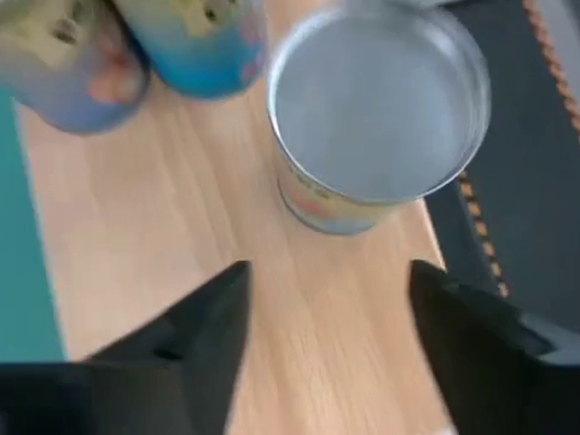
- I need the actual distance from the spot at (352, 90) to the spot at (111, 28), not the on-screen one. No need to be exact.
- 12 cm
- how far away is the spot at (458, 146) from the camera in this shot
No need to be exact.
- 12 cm
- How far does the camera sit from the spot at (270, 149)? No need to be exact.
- 22 cm
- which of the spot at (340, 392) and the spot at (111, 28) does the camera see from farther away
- The spot at (340, 392)
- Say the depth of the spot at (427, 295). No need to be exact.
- 9 cm
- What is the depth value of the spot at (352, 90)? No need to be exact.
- 13 cm
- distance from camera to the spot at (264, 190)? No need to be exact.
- 22 cm
